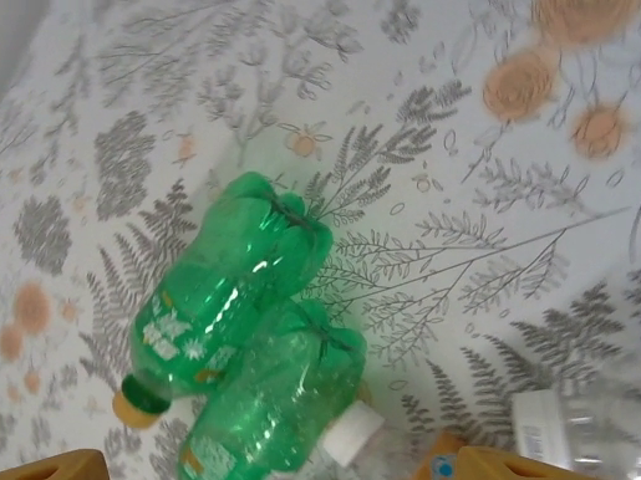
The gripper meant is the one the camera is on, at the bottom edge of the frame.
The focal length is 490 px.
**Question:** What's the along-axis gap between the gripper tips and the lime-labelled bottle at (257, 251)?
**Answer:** roughly 140 mm

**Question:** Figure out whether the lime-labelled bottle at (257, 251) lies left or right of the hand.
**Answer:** left

